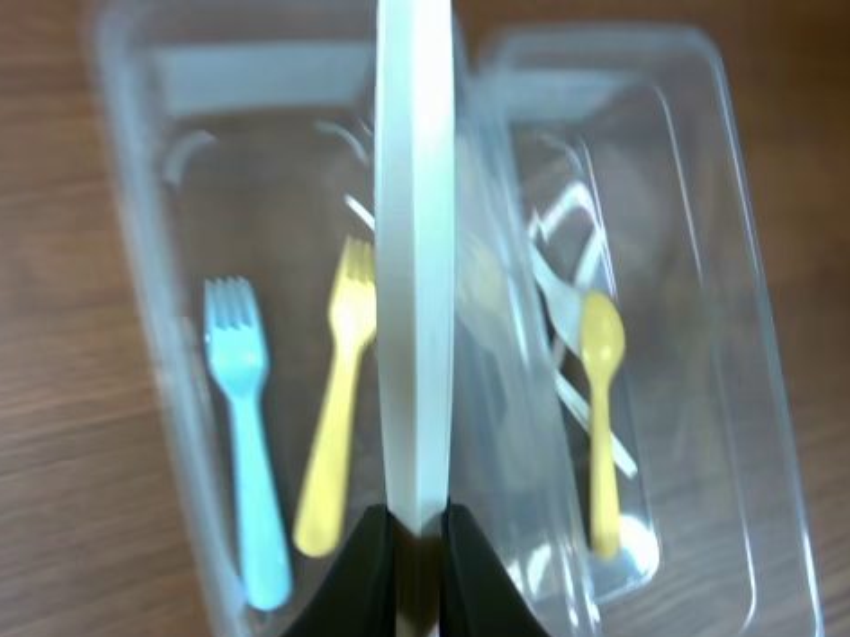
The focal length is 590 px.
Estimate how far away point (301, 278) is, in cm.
30.2
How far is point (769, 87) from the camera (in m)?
0.43
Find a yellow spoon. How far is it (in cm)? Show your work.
Position in the image: (604, 331)
Opposite edges: (602, 294), (602, 558)
Apparent size = 558 - 294 = 264 px
Actual size ~ 16.0 cm
Depth = focal length * actual size / apparent size = 590 * 16.0 / 264 = 35.8 cm
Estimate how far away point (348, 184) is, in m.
0.31
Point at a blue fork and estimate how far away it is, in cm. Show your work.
Position in the image: (235, 351)
Opposite edges: (229, 280), (264, 609)
Apparent size = sqrt((264 - 229)**2 + (609 - 280)**2) = 331 px
Actual size ~ 16.1 cm
Depth = focal length * actual size / apparent size = 590 * 16.1 / 331 = 28.7 cm
